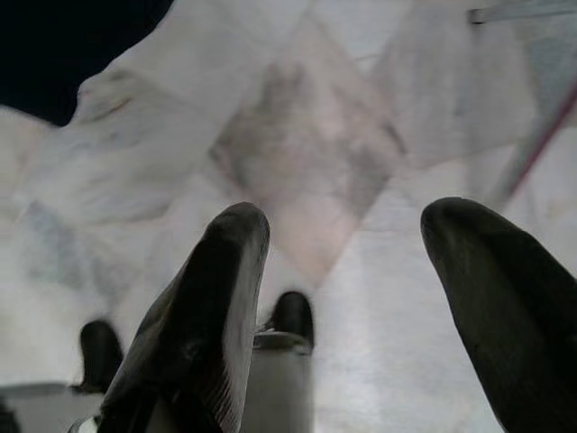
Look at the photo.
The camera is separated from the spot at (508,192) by 634 millimeters.
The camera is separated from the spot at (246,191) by 667 millimeters.
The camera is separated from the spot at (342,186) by 655 millimeters.
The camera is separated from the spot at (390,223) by 641 millimeters.
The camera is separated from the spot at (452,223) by 87 millimeters.
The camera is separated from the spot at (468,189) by 638 millimeters.
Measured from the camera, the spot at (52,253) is 683 millimeters away.
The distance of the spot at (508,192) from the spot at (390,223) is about 211 millimeters.
